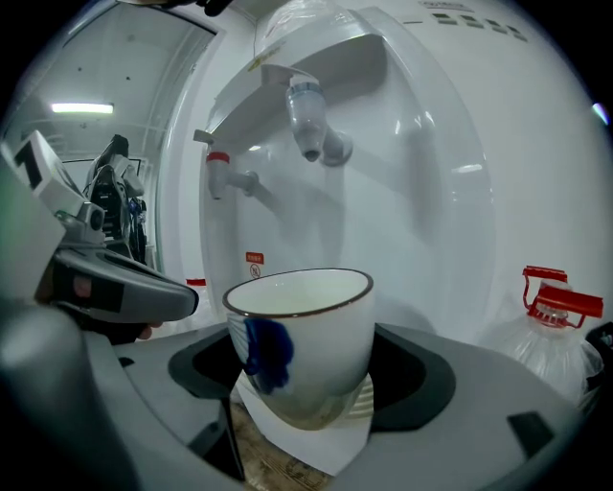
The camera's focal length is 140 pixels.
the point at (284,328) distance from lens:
0.061 metres
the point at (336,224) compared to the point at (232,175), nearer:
The point at (336,224)
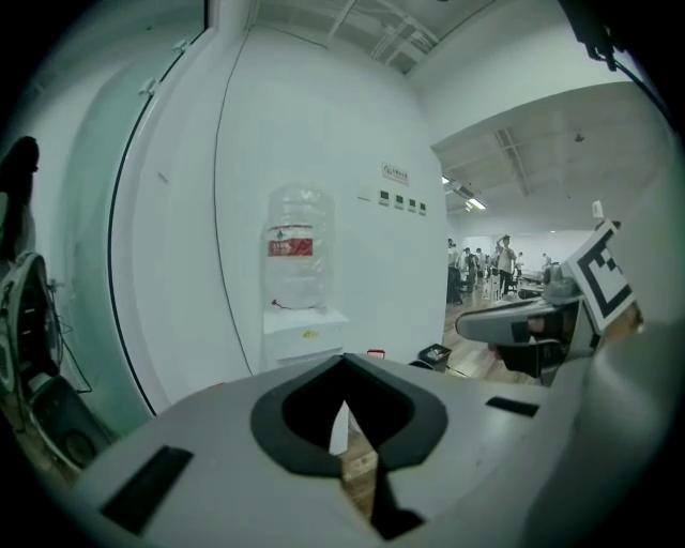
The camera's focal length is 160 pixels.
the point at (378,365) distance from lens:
0.086 metres
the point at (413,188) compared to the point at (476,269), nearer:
The point at (413,188)
